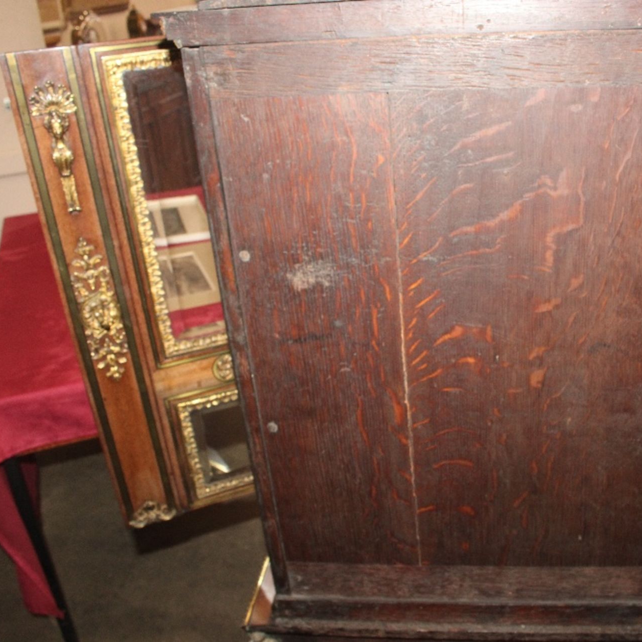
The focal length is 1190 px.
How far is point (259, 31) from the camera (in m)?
1.68
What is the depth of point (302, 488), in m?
1.98
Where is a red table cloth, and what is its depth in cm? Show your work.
Pixel: (20, 396)
Edge pixels: (26, 606), (32, 214)
Span in the image = √((32 - 26)² + (606 - 214)²) = 392 px
Actual span ≈ 85.0 cm
Distance = focal length × actual span / span in the image = 1190 × 85.0 / 392 = 258.0 cm
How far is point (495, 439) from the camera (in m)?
1.92
